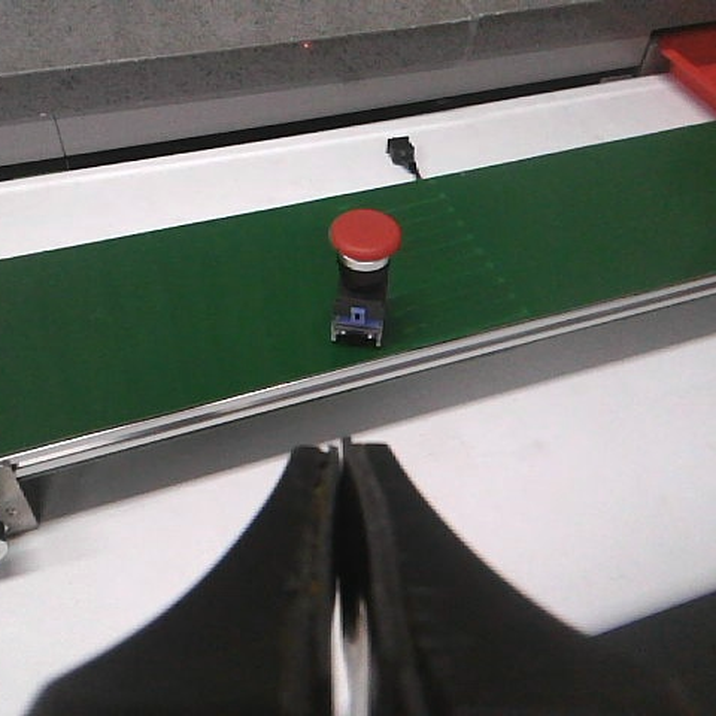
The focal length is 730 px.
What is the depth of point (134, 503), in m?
0.43
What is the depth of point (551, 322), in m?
0.45
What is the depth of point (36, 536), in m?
0.41
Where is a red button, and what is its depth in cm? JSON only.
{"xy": [367, 234], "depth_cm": 38.0}
